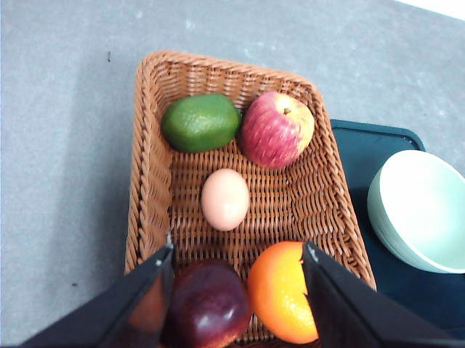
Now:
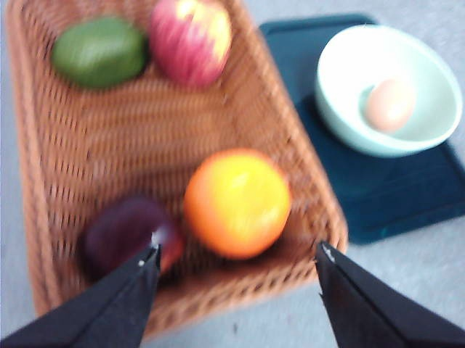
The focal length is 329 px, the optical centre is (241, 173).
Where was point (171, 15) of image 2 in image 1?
[274, 113]
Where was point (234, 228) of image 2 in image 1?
[297, 315]
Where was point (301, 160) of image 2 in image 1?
[356, 263]
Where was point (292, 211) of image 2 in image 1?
hidden
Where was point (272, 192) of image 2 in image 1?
hidden
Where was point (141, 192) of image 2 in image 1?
[207, 252]
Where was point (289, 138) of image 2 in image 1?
[348, 238]
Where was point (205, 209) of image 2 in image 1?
[275, 291]
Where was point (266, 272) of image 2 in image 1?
out of view
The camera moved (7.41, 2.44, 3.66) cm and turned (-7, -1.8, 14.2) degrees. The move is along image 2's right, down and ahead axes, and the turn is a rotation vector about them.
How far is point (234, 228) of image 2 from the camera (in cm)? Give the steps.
In image 1: (297, 315)
Lens distortion: small
With the camera's turn undone = (297, 315) rotated by (7, 1.8, -14.2) degrees = (332, 252)
Disparity in x = 332 - 234 = 98 px
Pixels from centre = 332 - 241 = 91 px
Depth = (focal length * move right - pixels from centre * move ahead) / disparity = (329 * 7.41 - 91 * 3.66) / 98 = (2437.89 - 333.06) / 98 = 2104.83 / 98 = 21.5 cm
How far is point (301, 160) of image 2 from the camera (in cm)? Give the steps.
In image 1: (356, 263)
Lens distortion: small
With the camera's turn undone = (356, 263) rotated by (7, 1.8, -14.2) degrees = (379, 191)
Disparity in x = 379 - 301 = 78 px
Pixels from centre = 379 - 241 = 138 px
Depth = (focal length * move right - pixels from centre * move ahead) / disparity = (329 * 7.41 - 138 * 3.66) / 78 = (2437.89 - 505.08) / 78 = 1932.81 / 78 = 24.8 cm
